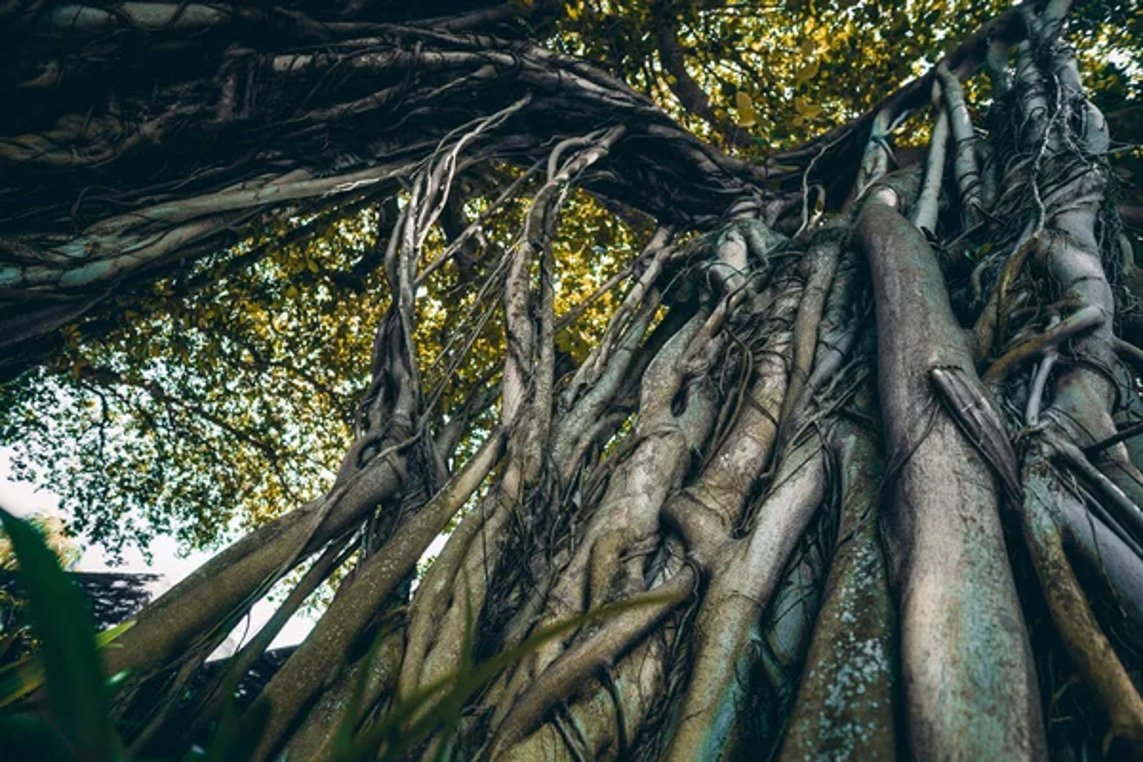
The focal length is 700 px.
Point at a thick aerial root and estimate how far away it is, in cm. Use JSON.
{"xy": [945, 524], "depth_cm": 227.2}
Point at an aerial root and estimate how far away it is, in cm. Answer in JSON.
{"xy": [1075, 608], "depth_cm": 200.4}
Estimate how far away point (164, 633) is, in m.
2.667
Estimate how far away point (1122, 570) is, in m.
2.141
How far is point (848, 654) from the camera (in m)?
2.099
